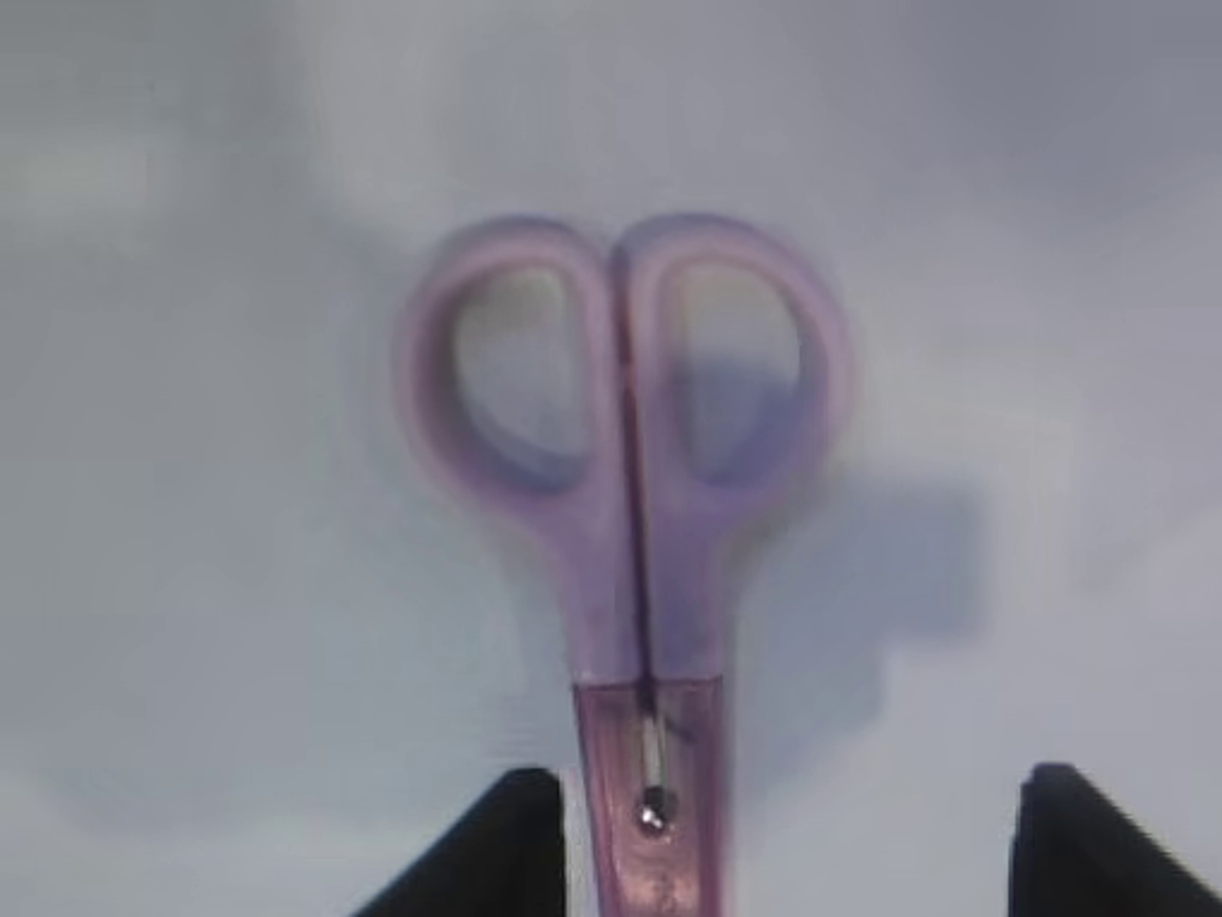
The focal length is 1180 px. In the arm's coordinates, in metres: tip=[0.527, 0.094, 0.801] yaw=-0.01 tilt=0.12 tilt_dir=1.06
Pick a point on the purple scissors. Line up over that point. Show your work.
Purple scissors: pixel (637, 534)
Spot straight below the gripper: (772, 711)
Error right in the picture ≈ -0.017 m
Error up in the picture ≈ 0.025 m
Picture right, in the arm's axes = (cos(yaw), sin(yaw)) = (cos(-0.01), sin(-0.01)) = (1.000, -0.010)
Picture up, in the arm's axes = (-sin(yaw), cos(yaw)) = (0.010, 1.000)
Move = error right × picture right + error up × picture up = -0.017 × (1.000, -0.010) + 0.025 × (0.010, 1.000) = (-0.017, 0.025) m
Target = tip + move = (0.527, 0.094) + (-0.017, 0.025) = (0.510, 0.119) m
Length of the move = √((-0.017)² + 0.025²) = 0.030 m
Already lined up (within 0.02 m)? 0.030 ≥ 0.02, so no
